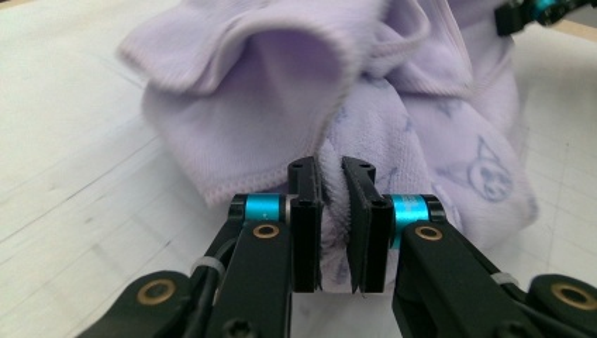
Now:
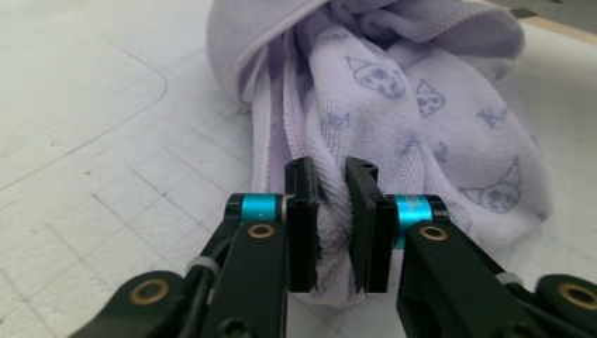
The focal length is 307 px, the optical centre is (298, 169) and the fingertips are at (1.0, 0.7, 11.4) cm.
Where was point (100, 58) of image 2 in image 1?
[102, 87]
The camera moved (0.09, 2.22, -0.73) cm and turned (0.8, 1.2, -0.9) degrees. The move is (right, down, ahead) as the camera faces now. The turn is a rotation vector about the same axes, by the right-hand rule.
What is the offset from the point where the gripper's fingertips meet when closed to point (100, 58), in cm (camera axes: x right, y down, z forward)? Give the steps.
Same point in image 1: (102, 87)
Lens distortion: small
Corrected for the turn = (102, 87) rotated by (-0.8, -1.2, 0.9) degrees = (95, 87)
Shift in y = 87 - 58 = 29 px
Pixels from centre = 87 - 169 = -82 px
Depth = (focal length * move down - pixels from centre * move ahead) / shift = (307 * 2.22 - (-82) * (-0.73)) / 29 = (681.54 - 59.86) / 29 = 621.68 / 29 = 21.4 cm
Right of the camera ~ -14.0 cm
Down from the camera ~ -7.8 cm
From the fingertips = (right, down, depth) - fingertips = (-14.0, -7.8, 21.4) - (1.0, 0.7, 11.4) = (-15.0, -8.5, 10.0) cm
Between the fingers? no
